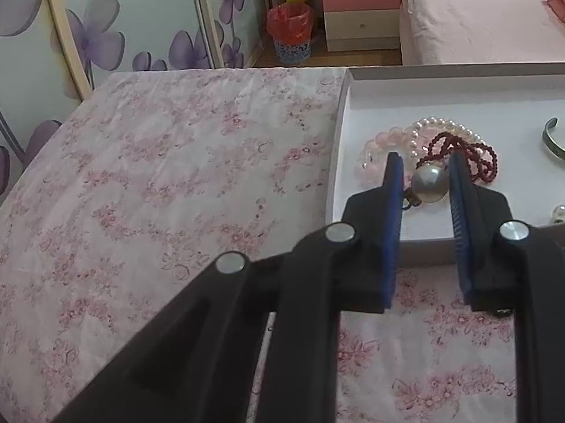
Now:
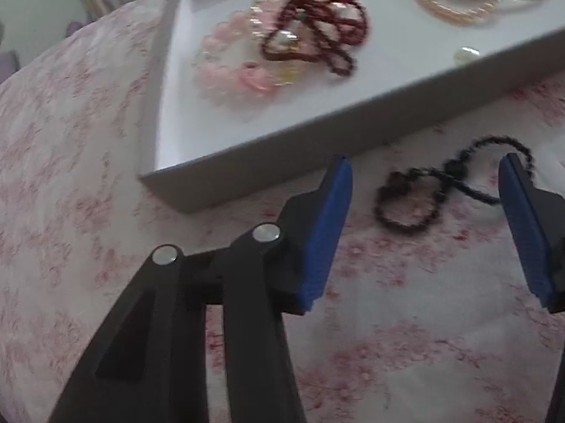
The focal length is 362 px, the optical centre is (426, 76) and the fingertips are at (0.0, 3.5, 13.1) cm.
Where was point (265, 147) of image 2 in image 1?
[418, 246]
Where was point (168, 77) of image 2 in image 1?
[337, 166]
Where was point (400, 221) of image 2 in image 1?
[494, 308]
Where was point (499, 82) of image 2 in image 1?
out of view
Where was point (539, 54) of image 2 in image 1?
out of view
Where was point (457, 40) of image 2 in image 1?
[557, 196]
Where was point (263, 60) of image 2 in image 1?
[417, 175]
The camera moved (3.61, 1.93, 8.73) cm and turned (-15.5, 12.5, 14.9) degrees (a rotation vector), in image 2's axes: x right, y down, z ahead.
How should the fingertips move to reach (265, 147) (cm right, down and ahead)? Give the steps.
Match in image 1: (418, 246)
Lens distortion: too large to triangulate
Estimated depth ~ 12.5 cm
Right of the camera ~ -6.1 cm
Down from the camera ~ 2.7 cm
Offset = (right, down, depth) - fingertips = (-6.1, 2.7, 12.5) - (0.0, 3.5, 13.1) = (-6.1, -0.8, -0.6) cm
If I closed now, would that point be between the fingertips? no
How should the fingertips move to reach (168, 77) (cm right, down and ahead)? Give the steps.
Match in image 1: (337, 166)
Lens distortion: too large to triangulate
Estimated depth ~ 17.0 cm
Right of the camera ~ -14.9 cm
Down from the camera ~ 0.1 cm
Offset = (right, down, depth) - fingertips = (-14.9, 0.1, 17.0) - (0.0, 3.5, 13.1) = (-14.9, -3.4, 3.9) cm
If I closed now, would that point be between the fingertips? no
